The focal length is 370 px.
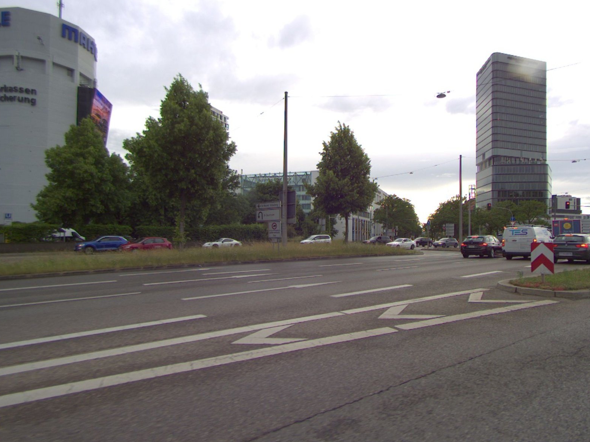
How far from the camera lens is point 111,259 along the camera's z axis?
53.9ft

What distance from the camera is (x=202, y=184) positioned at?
20597mm

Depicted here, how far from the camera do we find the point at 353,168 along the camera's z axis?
28904mm

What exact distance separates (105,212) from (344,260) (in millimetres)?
30817

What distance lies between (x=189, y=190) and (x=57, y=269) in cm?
803

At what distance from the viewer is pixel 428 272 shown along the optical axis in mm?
11930

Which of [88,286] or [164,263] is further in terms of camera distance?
[164,263]

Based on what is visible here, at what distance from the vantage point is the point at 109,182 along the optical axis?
37.3 meters

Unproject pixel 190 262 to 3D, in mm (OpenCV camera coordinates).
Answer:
(-5033, 1921, 17983)

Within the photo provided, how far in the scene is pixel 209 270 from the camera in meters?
13.7

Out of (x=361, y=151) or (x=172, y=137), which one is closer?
(x=172, y=137)

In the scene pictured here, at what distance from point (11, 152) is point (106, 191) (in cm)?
2956

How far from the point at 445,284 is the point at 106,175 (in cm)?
3654

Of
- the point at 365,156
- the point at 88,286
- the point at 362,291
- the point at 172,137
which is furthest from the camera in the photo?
the point at 365,156

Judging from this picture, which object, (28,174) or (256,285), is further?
(28,174)

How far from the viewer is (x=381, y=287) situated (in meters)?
8.61

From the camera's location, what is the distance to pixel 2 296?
8389 millimetres

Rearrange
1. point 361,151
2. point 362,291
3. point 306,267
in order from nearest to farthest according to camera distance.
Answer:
point 362,291, point 306,267, point 361,151

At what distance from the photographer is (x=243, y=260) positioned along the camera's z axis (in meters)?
19.8

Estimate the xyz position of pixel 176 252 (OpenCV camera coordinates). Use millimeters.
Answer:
(-5886, 1494, 18431)

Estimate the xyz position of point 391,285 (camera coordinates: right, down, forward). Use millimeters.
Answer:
(2422, 1545, 9111)

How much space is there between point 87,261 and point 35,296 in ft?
25.6

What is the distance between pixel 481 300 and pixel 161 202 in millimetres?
40647
